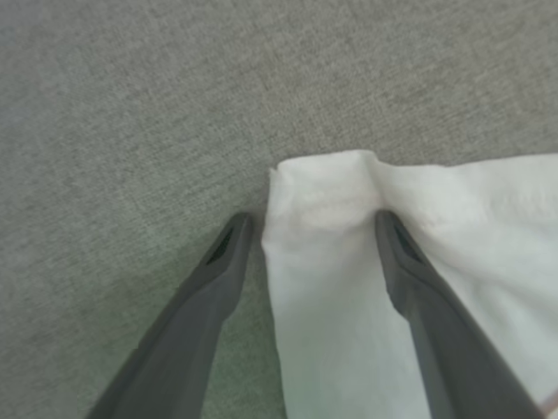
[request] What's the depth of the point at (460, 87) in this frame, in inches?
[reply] 3.4 in.
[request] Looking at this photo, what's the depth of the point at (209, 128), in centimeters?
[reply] 9.3 cm.
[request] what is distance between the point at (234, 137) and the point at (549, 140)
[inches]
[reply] 3.7 in.
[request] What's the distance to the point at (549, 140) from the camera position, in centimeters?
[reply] 8.6 cm.
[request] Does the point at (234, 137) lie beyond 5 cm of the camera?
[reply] Yes.
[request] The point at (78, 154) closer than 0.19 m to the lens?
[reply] Yes.
